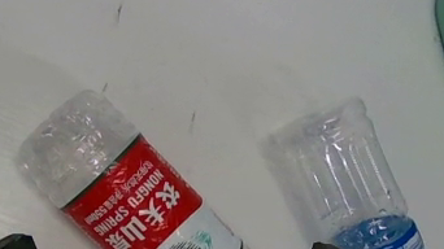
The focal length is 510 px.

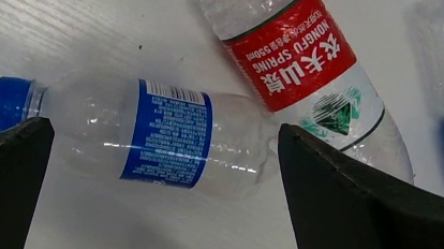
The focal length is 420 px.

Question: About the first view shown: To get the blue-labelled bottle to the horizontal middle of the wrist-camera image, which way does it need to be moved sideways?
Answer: left

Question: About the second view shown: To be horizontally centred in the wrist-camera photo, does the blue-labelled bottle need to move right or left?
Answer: right

